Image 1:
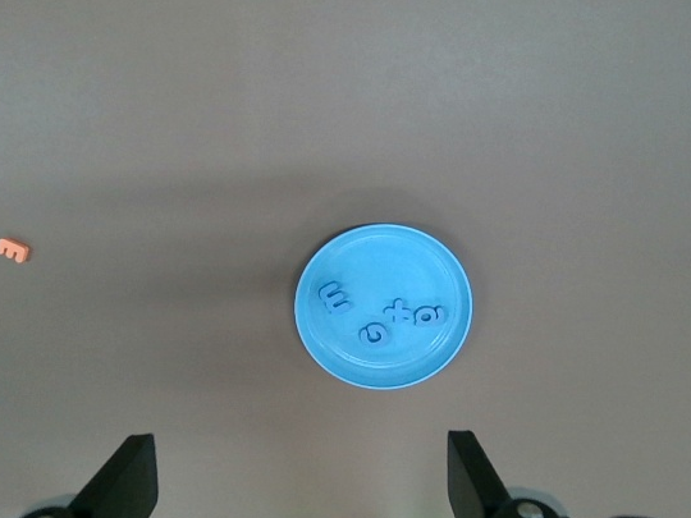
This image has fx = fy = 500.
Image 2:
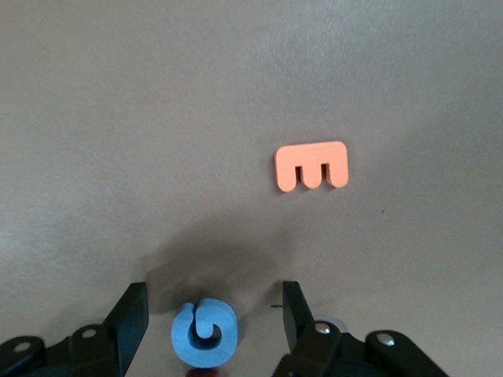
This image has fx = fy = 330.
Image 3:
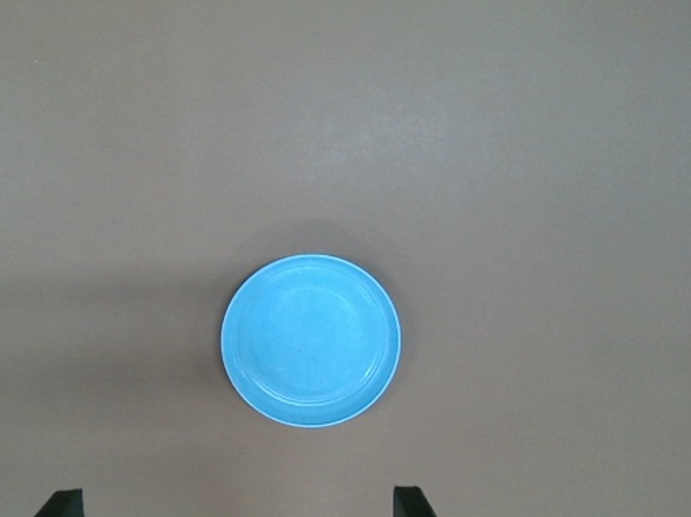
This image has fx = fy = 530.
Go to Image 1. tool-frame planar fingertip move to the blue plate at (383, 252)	0.069 metres to the right, then 0.023 metres up.
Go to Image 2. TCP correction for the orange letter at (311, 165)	0.044 metres to the right, then 0.067 metres up.
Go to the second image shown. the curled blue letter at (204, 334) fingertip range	0.019 metres.
